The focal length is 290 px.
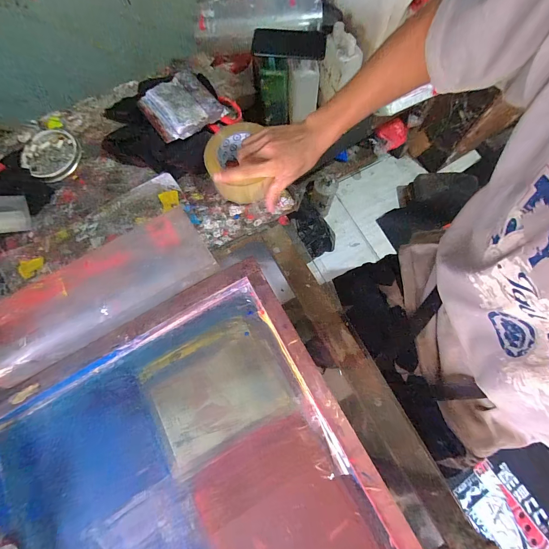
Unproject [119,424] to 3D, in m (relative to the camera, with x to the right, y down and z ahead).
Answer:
(-0.211, 0.206, 0.395)

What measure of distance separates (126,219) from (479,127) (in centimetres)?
122.2

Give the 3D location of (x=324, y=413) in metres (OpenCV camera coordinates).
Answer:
(0.063, 0.175, 0.363)

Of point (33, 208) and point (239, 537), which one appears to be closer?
point (239, 537)

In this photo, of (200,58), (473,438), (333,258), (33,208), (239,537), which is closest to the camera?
(239,537)

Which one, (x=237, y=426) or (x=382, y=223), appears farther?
(x=382, y=223)

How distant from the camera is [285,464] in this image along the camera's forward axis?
0.375m

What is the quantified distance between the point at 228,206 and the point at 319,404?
1.072 ft

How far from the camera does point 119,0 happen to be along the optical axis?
704mm

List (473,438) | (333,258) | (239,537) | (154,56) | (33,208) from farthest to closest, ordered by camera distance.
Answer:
(333,258) → (154,56) → (33,208) → (473,438) → (239,537)

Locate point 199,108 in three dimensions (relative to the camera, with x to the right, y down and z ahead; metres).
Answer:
(-0.127, -0.282, 0.491)

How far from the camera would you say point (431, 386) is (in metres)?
0.428

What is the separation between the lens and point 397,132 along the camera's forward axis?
103.8cm

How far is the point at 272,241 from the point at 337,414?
0.264 metres

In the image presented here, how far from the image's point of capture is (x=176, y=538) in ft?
1.170

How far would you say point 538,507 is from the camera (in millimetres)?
891

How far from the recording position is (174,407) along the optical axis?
397mm

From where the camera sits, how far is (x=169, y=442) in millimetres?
385

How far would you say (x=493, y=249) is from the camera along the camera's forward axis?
0.996ft

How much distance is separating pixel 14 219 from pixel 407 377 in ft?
2.204

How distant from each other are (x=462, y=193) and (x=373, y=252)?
0.377 meters

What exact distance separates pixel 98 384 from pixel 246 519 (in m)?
0.265

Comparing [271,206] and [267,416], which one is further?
[271,206]
